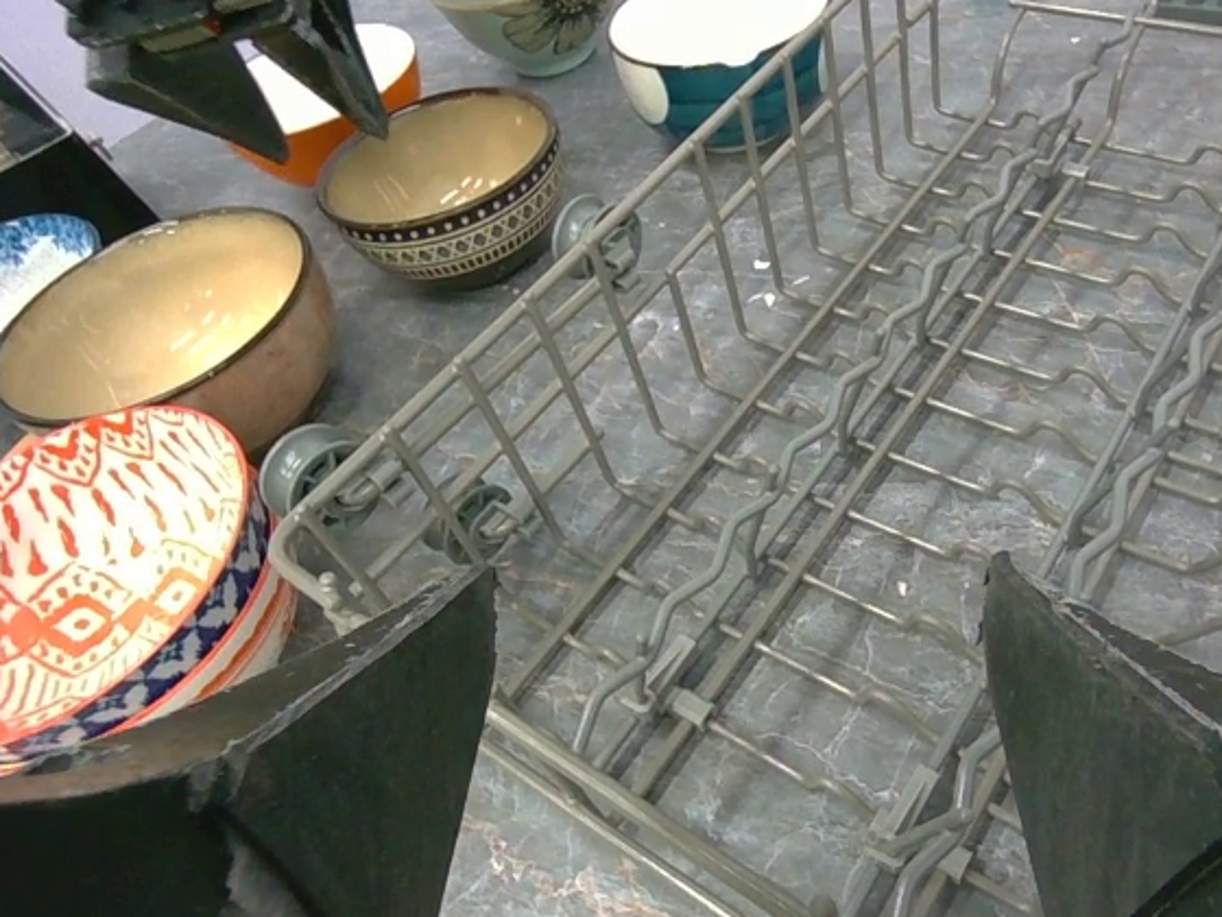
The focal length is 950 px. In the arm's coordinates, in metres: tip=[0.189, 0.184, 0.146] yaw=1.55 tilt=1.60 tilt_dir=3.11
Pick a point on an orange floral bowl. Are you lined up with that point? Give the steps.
Orange floral bowl: at (55, 573)
Going straight down, the gripper lands at: (832, 873)
Offset right in the image ≈ -0.247 m
Offset up in the image ≈ 0.094 m
Image right, in the arm's axes = (cos(yaw), sin(yaw)) = (cos(1.55), sin(1.55)) = (0.021, 1.000)
Image up, in the arm's axes = (-sin(yaw), cos(yaw)) = (-1.000, 0.021)
Move = offset right × image right + offset up × image up = -0.247 × (0.021, 1.000) + 0.094 × (-1.000, 0.021) = (-0.099, -0.245) m
New position = tip + move = (0.189, 0.184) + (-0.099, -0.245) = (0.090, -0.061) m
Length of the move = √((-0.099)² + (-0.245)²) = 0.264 m
Lined up (within 0.02 m)? 0.264 ≥ 0.02, so no
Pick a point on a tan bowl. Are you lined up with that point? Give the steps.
Tan bowl: at (184, 322)
Going straight down, the gripper lands at: (832, 873)
Offset right in the image ≈ -0.274 m
Offset up in the image ≈ 0.245 m
Image right, in the arm's axes = (cos(yaw), sin(yaw)) = (cos(1.55), sin(1.55)) = (0.021, 1.000)
Image up, in the arm's axes = (-sin(yaw), cos(yaw)) = (-1.000, 0.021)
Move = offset right × image right + offset up × image up = -0.274 × (0.021, 1.000) + 0.245 × (-1.000, 0.021) = (-0.251, -0.269) m
New position = tip + move = (0.189, 0.184) + (-0.251, -0.269) = (-0.062, -0.085) m
Length of the move = √((-0.251)² + (-0.269)²) = 0.368 m
Lined up (within 0.02 m)? 0.368 ≥ 0.02, so no
